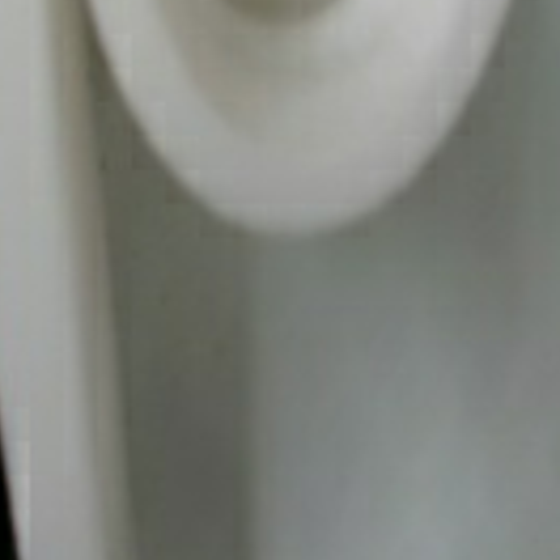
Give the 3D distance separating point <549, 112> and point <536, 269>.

0.014 metres

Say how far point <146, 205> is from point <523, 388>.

0.059 metres

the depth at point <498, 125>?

0.089 metres

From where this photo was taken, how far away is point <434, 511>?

0.107 metres

